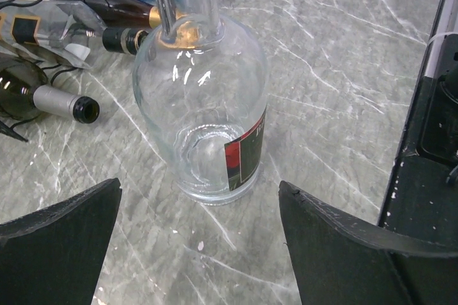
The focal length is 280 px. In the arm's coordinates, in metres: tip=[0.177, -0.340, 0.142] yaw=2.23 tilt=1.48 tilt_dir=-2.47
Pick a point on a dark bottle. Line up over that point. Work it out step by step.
Dark bottle: at (1, 81)
Where the gripper would land: (215, 249)
Error right in the image ≈ -0.232 m
Error up in the image ≈ 0.163 m
Image right, in the arm's axes = (cos(yaw), sin(yaw)) = (cos(2.23), sin(2.23)) = (-0.612, 0.790)
Image up, in the arm's axes = (-sin(yaw), cos(yaw)) = (-0.790, -0.612)
Move = error right * image right + error up * image up = -0.232 * (-0.612, 0.790) + 0.163 * (-0.790, -0.612) = (0.013, -0.283) m
Target = tip + move = (0.177, -0.340) + (0.013, -0.283) = (0.190, -0.623) m
Length of the move = sqrt(0.013^2 + (-0.283)^2) = 0.283 m
Already lined up (within 0.02 m)? 0.283 >= 0.02, so no
